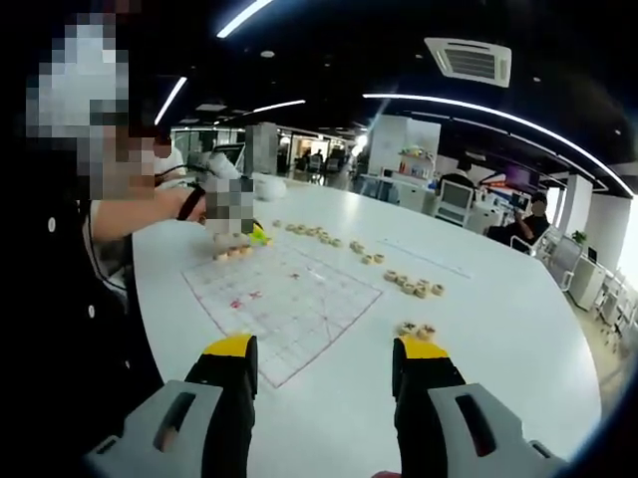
Operator: Compute the depth of the chessboard seen at (289, 299) in camera coordinates. Report lengths in inches.
Robot: Roughly 12.2 inches from the viewpoint.
Operator: Compared with point (341, 313), is point (327, 194) closer to the camera?
Robot: no
Operator: For point (314, 358) and point (294, 185), whose distance to the camera is larger?
Robot: Farther: point (294, 185)
Operator: How far does the camera sit from point (466, 172)? Report lengths in inches.
Robot: Its depth is about 86.4 inches.
Operator: Find the distance between point (394, 149) and the camera. Report lengths in inches.
Robot: Around 171.9 inches.
Operator: Point (184, 286) is how far from the camera? Report lengths in inches.
Robot: Somewhere near 11.3 inches.
Operator: Please compute the straight-line distance between point (394, 149) and the chessboard seen at (289, 299). Report lengths in inches.
Robot: I get 192.4 inches.
